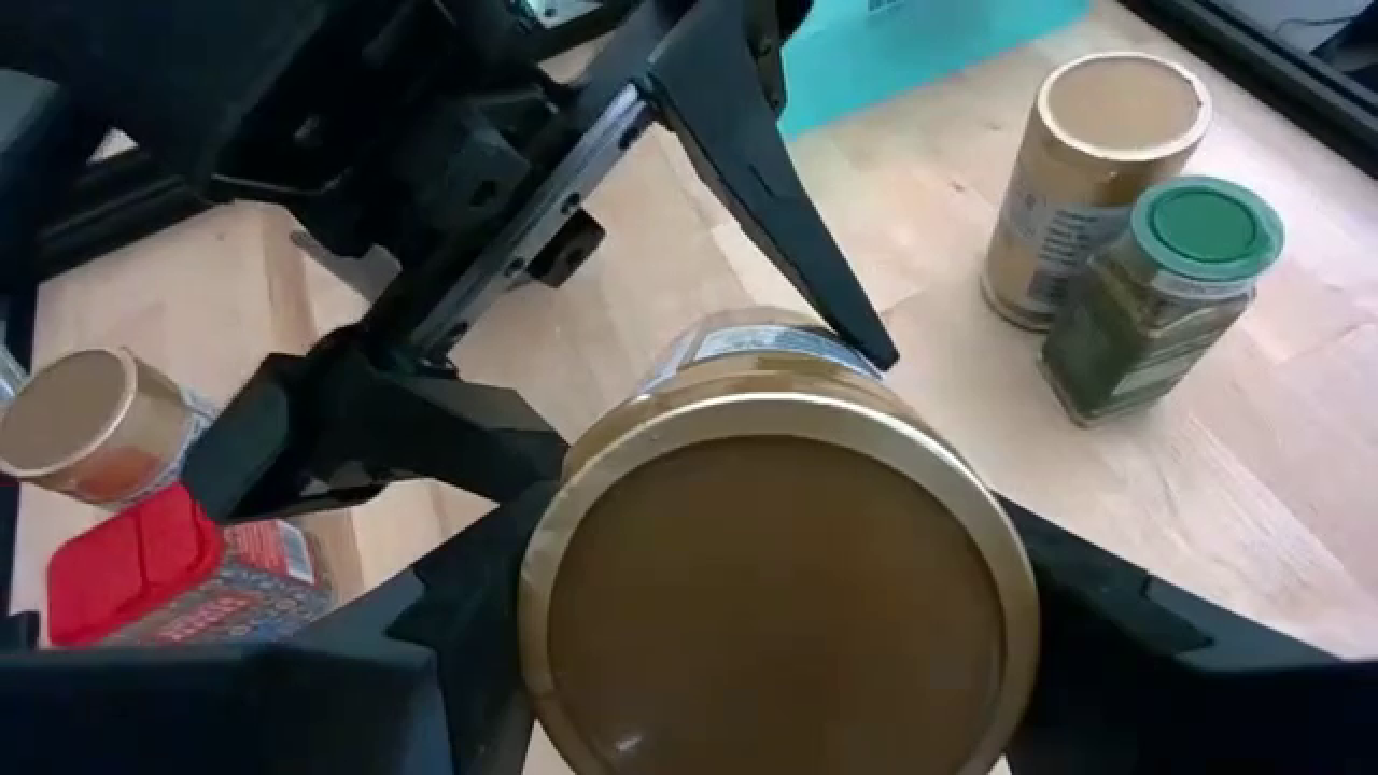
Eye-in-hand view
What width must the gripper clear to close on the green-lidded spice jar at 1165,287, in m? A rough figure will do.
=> Roughly 0.05 metres
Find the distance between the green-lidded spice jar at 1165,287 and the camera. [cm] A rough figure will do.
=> Roughly 23 centimetres
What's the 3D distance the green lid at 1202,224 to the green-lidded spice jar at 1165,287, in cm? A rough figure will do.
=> Roughly 2 centimetres
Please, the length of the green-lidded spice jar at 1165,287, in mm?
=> Roughly 112 millimetres
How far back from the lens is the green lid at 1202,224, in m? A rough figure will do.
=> Roughly 0.23 metres
